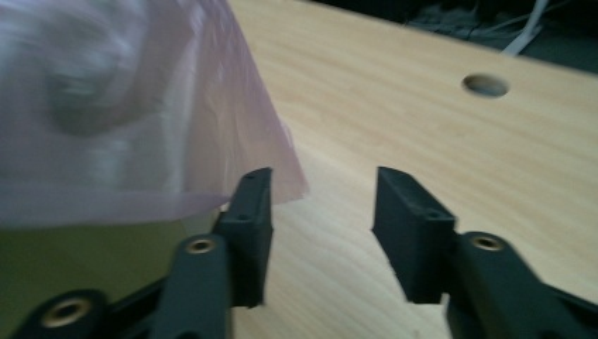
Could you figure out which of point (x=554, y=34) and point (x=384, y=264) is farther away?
point (x=554, y=34)
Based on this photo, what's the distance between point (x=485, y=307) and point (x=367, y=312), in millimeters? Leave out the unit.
169
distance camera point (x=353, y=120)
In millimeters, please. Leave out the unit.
335
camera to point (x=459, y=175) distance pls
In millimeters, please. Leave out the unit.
274
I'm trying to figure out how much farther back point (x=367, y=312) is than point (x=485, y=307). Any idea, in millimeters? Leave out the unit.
152
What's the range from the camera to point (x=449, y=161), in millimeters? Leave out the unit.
286
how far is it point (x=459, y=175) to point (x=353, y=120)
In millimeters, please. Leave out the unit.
120
